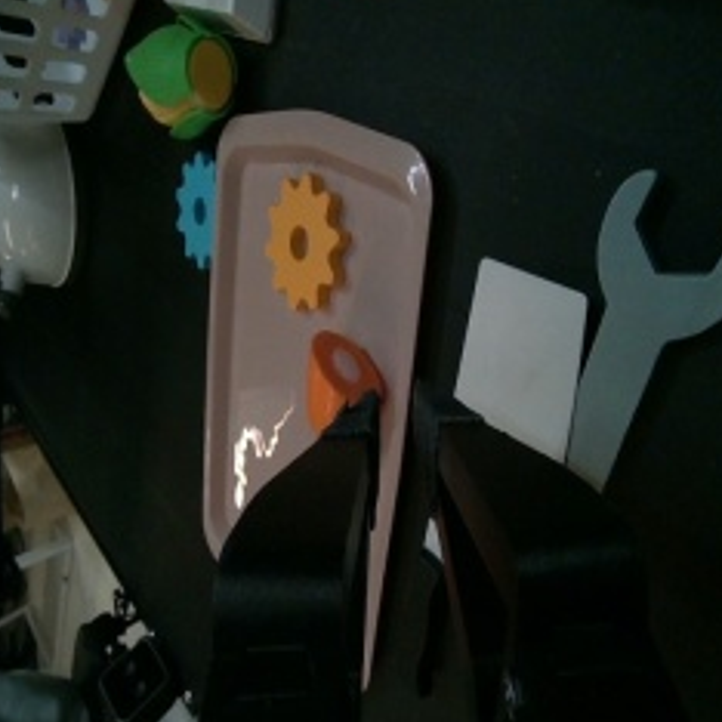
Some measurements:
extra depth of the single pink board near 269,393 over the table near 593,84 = 12.7 centimeters.
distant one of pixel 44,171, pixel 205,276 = Pixel 44,171.
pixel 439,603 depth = 21.9 centimeters.
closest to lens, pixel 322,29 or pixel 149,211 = Pixel 322,29.
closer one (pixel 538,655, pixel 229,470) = Pixel 538,655.
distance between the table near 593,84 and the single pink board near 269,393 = 20.1 centimeters.
